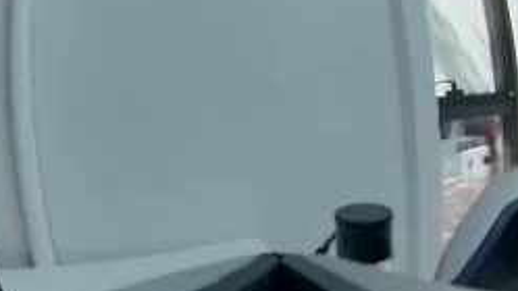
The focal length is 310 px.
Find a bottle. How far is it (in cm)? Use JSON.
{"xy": [365, 233], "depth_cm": 15.1}
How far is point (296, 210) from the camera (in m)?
0.66
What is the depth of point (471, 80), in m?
1.26
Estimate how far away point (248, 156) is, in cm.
63.7
